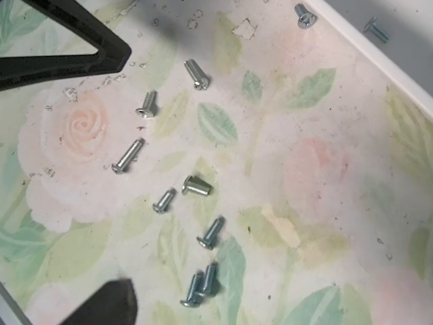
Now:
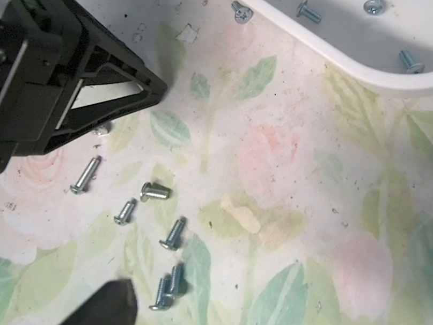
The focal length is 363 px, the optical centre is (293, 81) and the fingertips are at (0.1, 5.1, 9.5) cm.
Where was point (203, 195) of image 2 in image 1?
[244, 199]
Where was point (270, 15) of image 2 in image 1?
[335, 23]
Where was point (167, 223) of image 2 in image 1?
[205, 220]
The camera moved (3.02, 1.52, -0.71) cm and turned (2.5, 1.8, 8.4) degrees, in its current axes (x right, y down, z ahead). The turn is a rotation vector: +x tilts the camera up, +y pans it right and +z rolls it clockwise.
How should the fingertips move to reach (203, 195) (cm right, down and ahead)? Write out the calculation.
In image 1: (244, 199)
Lens distortion: small
With the camera's turn undone = (244, 199) rotated by (-2.5, -1.8, -8.4) degrees = (251, 224)
Parallax in x = 251 - 203 = 48 px
Pixels from centre = 251 - 293 = -42 px
Depth = (focal length * move right - pixels from centre * move ahead) / parallax = (363 * 3.02 - (-42) * (-0.71)) / 48 = (1096.26 - 29.82) / 48 = 1066.44 / 48 = 22.2 cm
Right of the camera: about -5.5 cm
Down from the camera: about 6.5 cm
Offset = (right, down, depth) - fingertips = (-5.5, 6.5, 22.2) - (0.1, 5.1, 9.5) = (-5.6, 1.4, 12.7) cm
Between the fingers? no
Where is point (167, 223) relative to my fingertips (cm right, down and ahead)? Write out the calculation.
In image 1: (205, 220)
Lens distortion: small
With the camera's turn undone = (205, 220) rotated by (-2.5, -1.8, -8.4) degrees = (214, 252)
Parallax in x = 214 - 167 = 47 px
Pixels from centre = 214 - 293 = -79 px
Depth = (focal length * move right - pixels from centre * move ahead) / parallax = (363 * 3.02 - (-79) * (-0.71)) / 47 = (1096.26 - 56.09) / 47 = 1040.17 / 47 = 22.1 cm
Right of the camera: about -7.7 cm
Down from the camera: about 8.1 cm
Offset = (right, down, depth) - fingertips = (-7.7, 8.1, 22.1) - (0.1, 5.1, 9.5) = (-7.8, 3.0, 12.6) cm
Between the fingers? no
